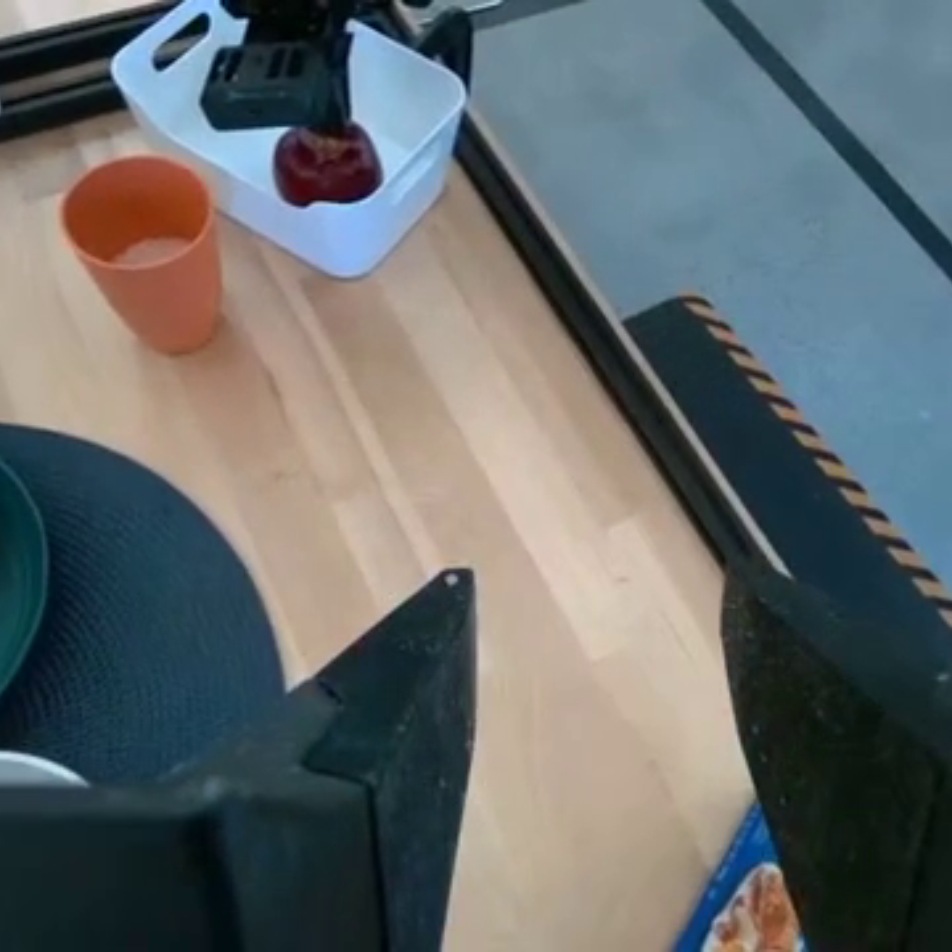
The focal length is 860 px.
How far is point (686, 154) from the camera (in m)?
1.88
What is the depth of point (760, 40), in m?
2.08
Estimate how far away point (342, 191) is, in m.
0.53
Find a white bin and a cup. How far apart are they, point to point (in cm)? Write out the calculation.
White bin: at (405, 91), depth ~ 57.4 cm
Cup: at (141, 202), depth ~ 49.1 cm
Gap across the image ~ 17.4 cm
Depth gap = 57.4 - 49.1 = 8.3 cm
Straight-line distance = sqrt(gap across the image**2 + depth gap**2) = sqrt(17.4**2 + 8.3**2) = 19.3 cm
